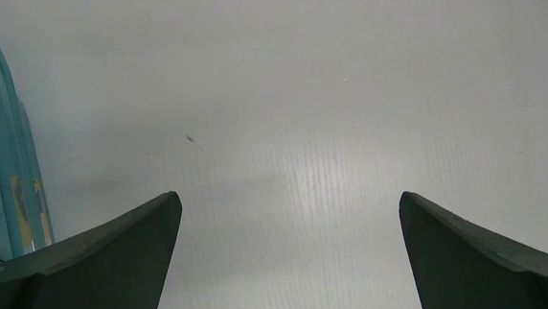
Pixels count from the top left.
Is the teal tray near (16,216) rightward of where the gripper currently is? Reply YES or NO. NO
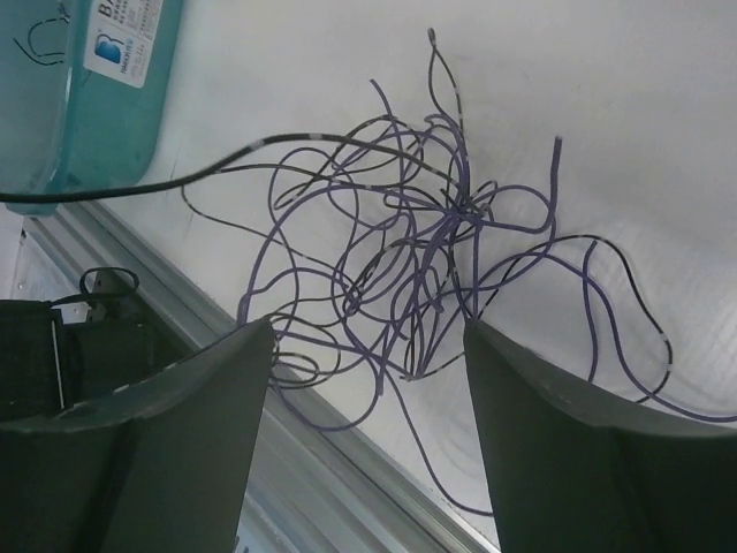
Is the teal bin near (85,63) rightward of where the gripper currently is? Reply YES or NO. NO
